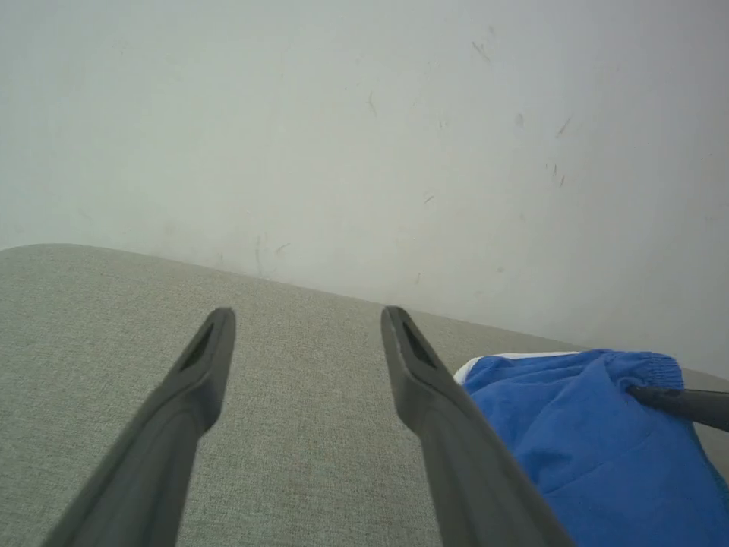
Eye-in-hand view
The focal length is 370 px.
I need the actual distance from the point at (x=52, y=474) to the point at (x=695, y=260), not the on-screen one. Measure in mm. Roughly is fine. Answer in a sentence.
The real-world distance between the point at (x=52, y=474) and the point at (x=695, y=260) is approximately 850 mm.

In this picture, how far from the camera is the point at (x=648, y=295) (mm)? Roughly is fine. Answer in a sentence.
Relative to the camera, the point at (x=648, y=295) sits at a depth of 675 mm.

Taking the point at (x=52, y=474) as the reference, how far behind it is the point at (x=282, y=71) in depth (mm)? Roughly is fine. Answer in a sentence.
Seen from the camera, the point at (x=282, y=71) lies further off than the point at (x=52, y=474) by about 294 mm.

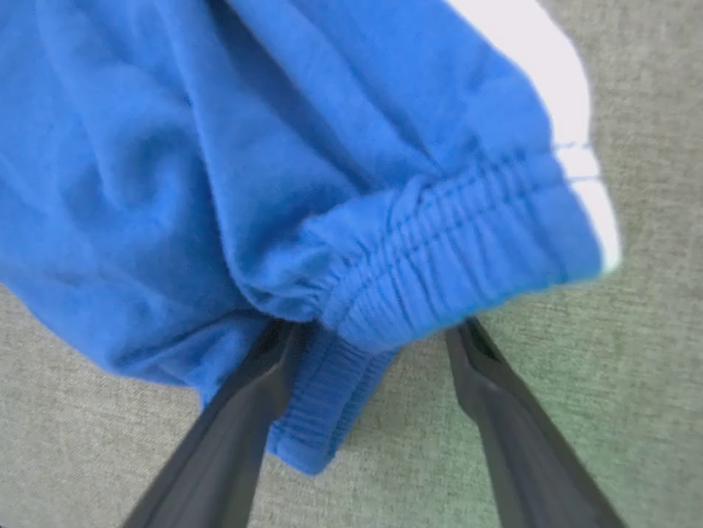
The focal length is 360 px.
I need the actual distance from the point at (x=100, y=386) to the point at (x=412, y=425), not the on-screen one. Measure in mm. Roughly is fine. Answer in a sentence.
The real-world distance between the point at (x=100, y=386) and the point at (x=412, y=425) is approximately 97 mm.

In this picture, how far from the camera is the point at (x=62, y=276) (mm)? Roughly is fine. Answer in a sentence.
Relative to the camera, the point at (x=62, y=276) sits at a depth of 95 mm.

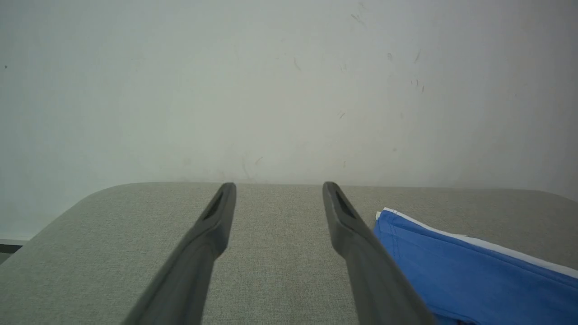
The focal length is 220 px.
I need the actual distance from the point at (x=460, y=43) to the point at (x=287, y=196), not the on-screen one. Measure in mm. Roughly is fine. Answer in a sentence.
The real-world distance between the point at (x=460, y=43) and the point at (x=287, y=196) is approximately 498 mm.

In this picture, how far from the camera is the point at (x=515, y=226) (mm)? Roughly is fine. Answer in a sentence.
Relative to the camera, the point at (x=515, y=226) sits at a depth of 348 mm.

